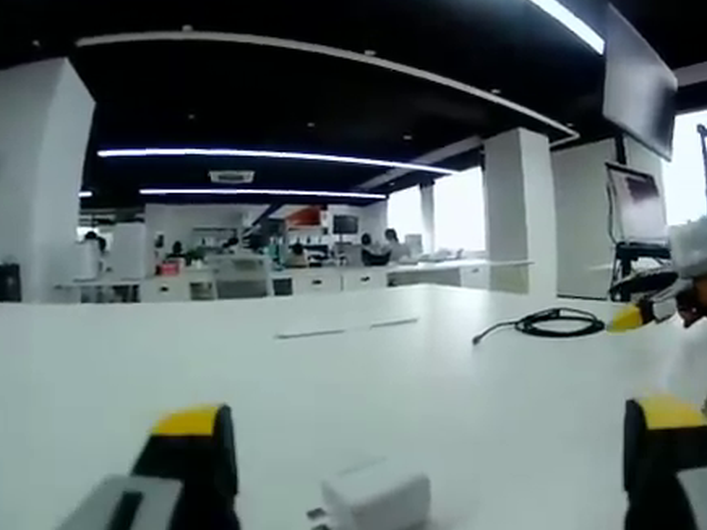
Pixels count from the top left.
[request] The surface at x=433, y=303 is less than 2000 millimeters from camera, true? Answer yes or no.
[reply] yes
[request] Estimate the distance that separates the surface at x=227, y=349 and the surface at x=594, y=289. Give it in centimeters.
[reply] Looks like 527.8 centimeters.
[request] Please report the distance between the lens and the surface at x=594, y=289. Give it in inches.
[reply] Close to 165.1 inches.
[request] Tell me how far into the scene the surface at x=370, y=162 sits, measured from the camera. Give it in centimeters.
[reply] Looks like 554.5 centimeters.
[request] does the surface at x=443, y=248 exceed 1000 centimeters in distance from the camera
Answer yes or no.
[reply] no
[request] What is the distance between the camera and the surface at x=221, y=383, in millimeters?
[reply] The camera is 373 millimeters from the surface at x=221, y=383.
